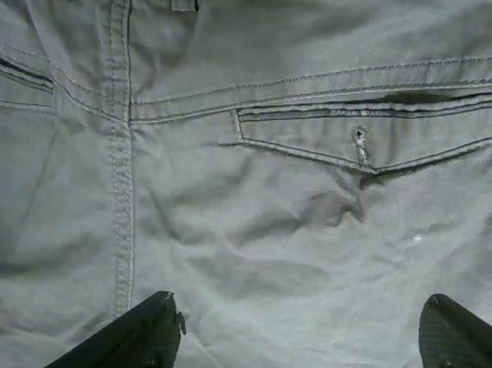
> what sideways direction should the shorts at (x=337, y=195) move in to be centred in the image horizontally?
Left.
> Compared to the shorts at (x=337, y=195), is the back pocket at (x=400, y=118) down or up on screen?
Up.
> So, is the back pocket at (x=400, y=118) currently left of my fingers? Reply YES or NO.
NO.
